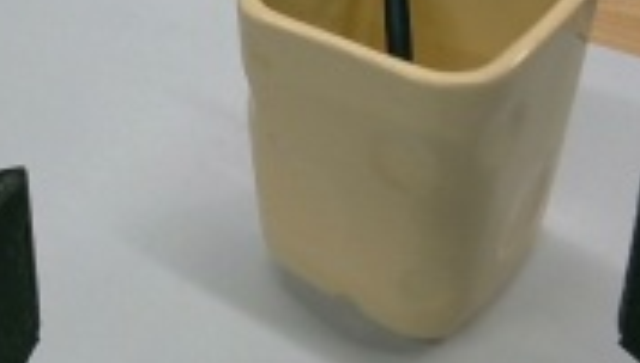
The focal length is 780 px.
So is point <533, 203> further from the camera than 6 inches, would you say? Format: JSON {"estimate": true}
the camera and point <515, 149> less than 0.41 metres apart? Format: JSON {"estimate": true}
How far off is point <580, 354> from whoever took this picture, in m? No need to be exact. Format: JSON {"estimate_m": 0.26}
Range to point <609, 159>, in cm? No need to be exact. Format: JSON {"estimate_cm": 32}
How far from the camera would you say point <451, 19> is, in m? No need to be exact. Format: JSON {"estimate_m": 0.26}
